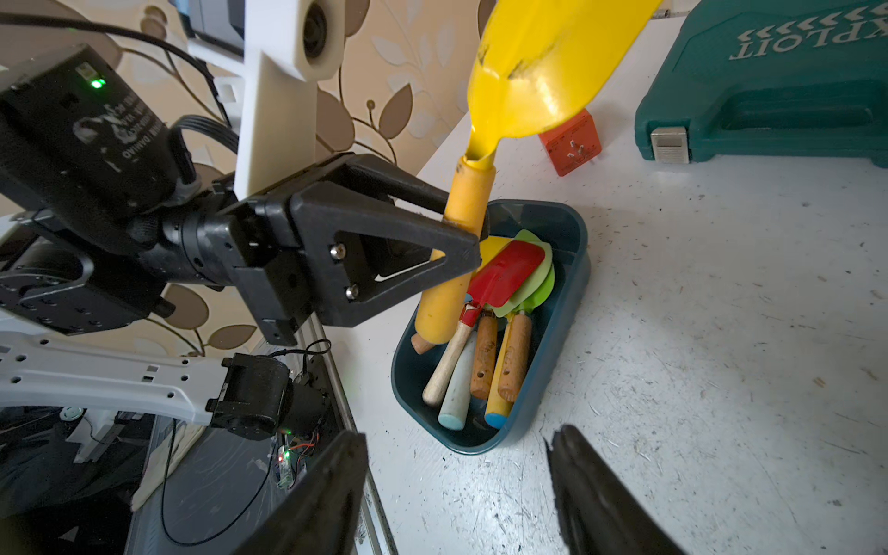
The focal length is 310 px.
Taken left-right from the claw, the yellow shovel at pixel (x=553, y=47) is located 0.030 m to the right.
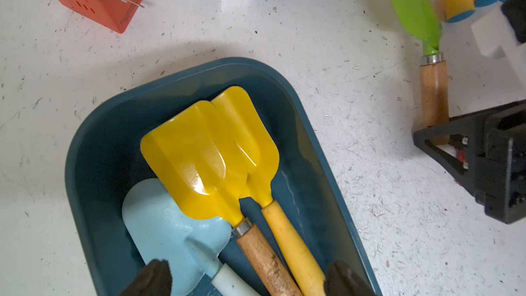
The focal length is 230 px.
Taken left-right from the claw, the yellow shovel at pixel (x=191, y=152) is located 0.047 m to the left.
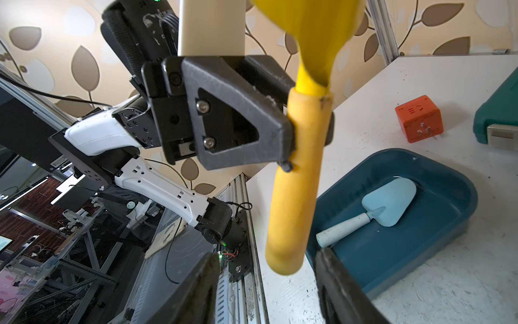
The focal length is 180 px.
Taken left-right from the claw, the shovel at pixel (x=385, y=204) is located 0.220 m to the right.
